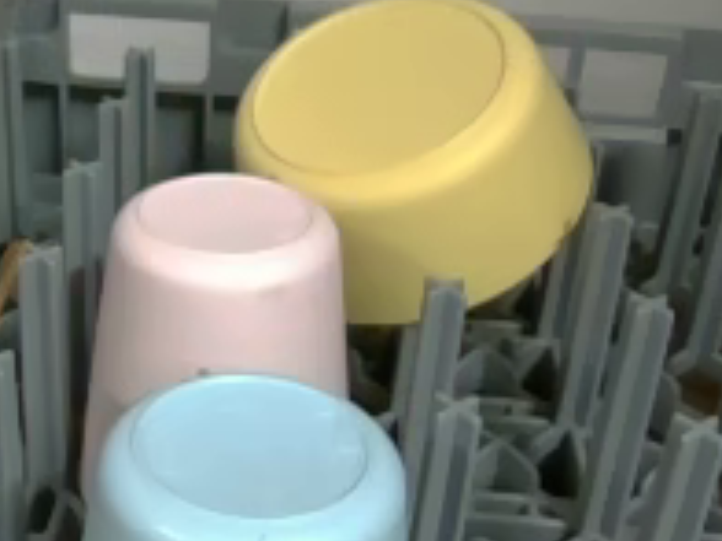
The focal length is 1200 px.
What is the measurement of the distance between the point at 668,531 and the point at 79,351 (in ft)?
0.55

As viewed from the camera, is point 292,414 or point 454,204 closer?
point 292,414

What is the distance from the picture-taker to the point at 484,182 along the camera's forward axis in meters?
0.36

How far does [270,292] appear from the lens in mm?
285

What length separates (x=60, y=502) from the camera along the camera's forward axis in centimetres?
32.4

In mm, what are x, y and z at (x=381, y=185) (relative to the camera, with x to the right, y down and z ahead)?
(5, -25, 351)

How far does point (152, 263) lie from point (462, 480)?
3.42 inches

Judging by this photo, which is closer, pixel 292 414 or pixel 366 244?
pixel 292 414

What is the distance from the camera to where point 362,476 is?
0.22 metres

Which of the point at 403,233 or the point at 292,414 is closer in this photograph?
the point at 292,414

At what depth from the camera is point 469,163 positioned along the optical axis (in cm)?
35.5

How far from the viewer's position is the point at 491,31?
386 millimetres

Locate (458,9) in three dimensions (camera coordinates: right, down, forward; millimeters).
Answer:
(31, -85, 395)

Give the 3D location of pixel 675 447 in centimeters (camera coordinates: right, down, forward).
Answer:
(6.8, 3.9, 27.2)

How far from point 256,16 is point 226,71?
26 mm

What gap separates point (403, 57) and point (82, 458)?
0.525ft

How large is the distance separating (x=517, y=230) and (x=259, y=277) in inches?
4.49

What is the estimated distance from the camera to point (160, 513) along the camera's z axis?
20.1 cm

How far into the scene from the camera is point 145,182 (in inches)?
19.91

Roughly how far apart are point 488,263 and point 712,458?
11.4 centimetres

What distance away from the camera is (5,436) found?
0.27 meters
